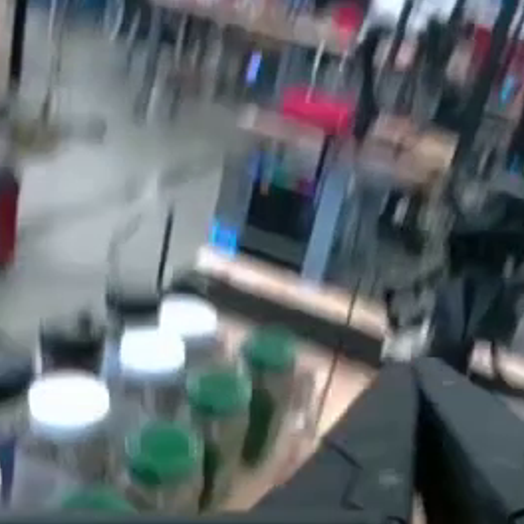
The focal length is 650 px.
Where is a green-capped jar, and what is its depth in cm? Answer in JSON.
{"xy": [270, 342], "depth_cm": 50.9}
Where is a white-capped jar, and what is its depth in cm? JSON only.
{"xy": [62, 449], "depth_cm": 36.3}
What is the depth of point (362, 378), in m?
0.79
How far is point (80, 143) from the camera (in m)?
3.96
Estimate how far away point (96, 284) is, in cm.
250.0
